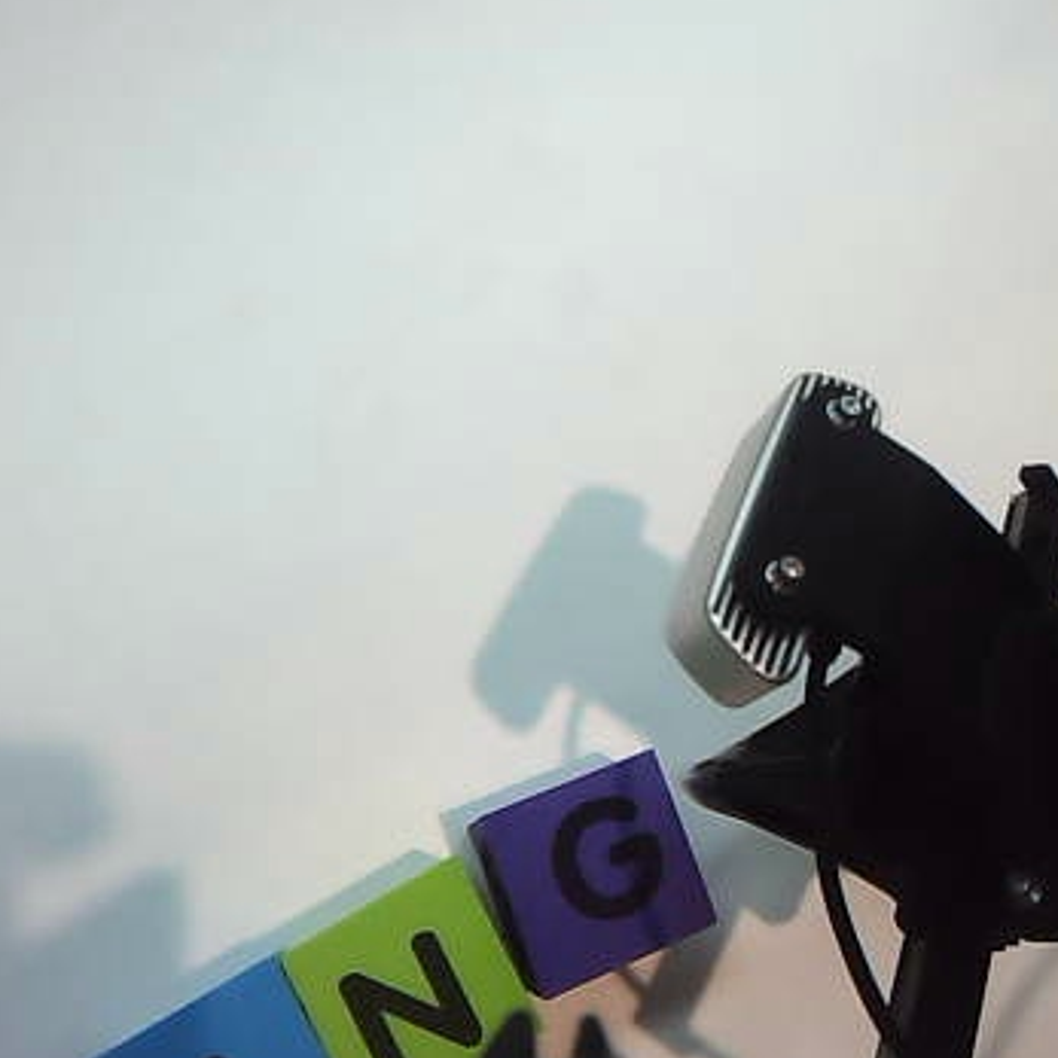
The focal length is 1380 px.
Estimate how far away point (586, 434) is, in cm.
45.4
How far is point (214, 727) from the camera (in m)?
0.41
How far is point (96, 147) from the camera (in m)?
0.45
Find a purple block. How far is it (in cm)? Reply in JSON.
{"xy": [593, 870], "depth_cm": 36.9}
